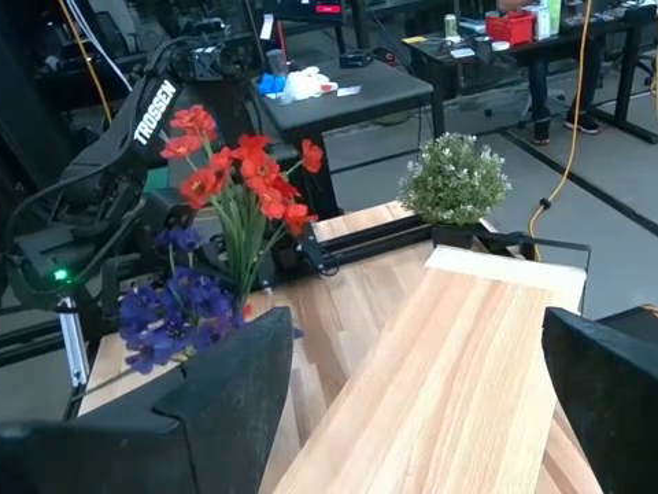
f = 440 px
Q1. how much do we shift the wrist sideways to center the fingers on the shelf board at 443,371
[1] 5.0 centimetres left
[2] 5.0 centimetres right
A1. 2

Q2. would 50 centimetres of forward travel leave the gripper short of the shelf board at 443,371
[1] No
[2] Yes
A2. 1

